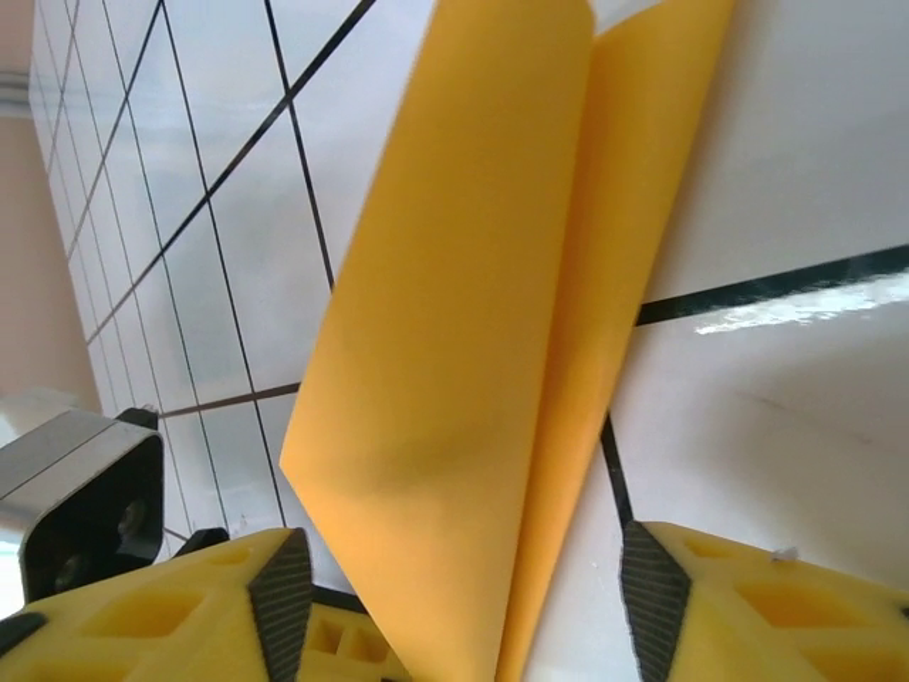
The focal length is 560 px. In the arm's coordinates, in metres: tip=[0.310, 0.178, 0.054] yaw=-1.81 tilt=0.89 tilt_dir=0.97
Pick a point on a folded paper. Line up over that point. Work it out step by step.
Folded paper: at (469, 327)
Spot straight below the gripper: (616, 480)
Error right in the picture ~ -0.010 m
Error up in the picture ~ 0.036 m
Picture right, in the arm's axes = (cos(yaw), sin(yaw)) = (cos(-1.81), sin(-1.81)) = (-0.237, -0.972)
Picture up, in the arm's axes = (-sin(yaw), cos(yaw)) = (0.972, -0.237)
Move = error right * picture right + error up * picture up = -0.010 * (-0.237, -0.972) + 0.036 * (0.972, -0.237) = (0.037, 0.001) m
Target = tip + move = (0.310, 0.178) + (0.037, 0.001) = (0.347, 0.179) m
Distance to move = sqrt(0.037**2 + 0.001**2) = 0.037 m
Lined up to begin with (within 0.02 m)? 0.037 >= 0.02, so no
